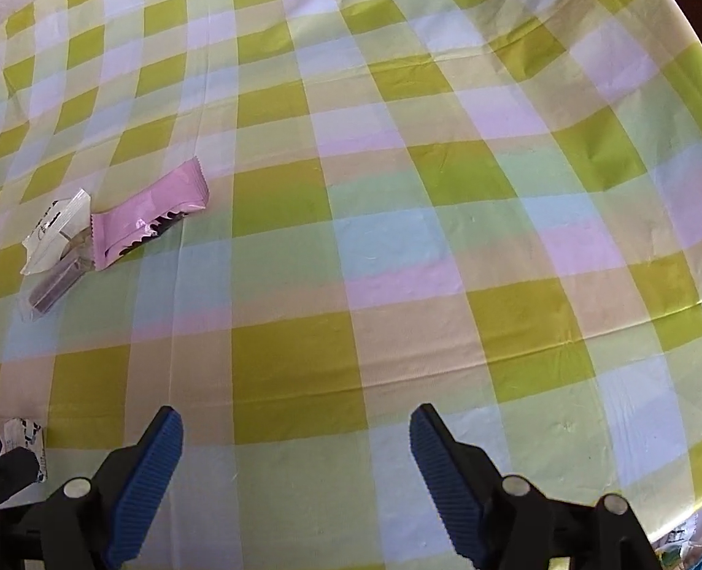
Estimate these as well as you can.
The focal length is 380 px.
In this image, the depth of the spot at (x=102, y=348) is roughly 16.8 cm.
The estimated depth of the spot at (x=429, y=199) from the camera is 21.0 cm.
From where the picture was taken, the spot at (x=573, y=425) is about 14.0 cm away.
